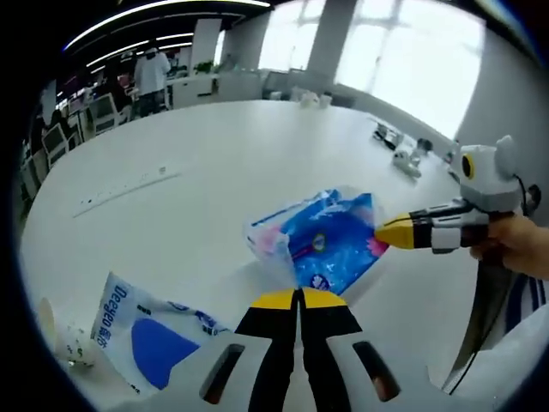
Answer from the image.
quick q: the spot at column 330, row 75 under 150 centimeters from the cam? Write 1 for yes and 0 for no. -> 0
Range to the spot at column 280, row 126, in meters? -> Maybe 0.567 meters.
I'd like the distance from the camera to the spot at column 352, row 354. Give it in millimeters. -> About 47 millimeters.
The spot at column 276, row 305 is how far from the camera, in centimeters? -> I'd say 8.4 centimeters.
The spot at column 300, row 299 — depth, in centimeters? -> 10.1 centimeters.
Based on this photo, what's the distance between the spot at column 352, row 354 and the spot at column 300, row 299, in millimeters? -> Roughly 56 millimeters.
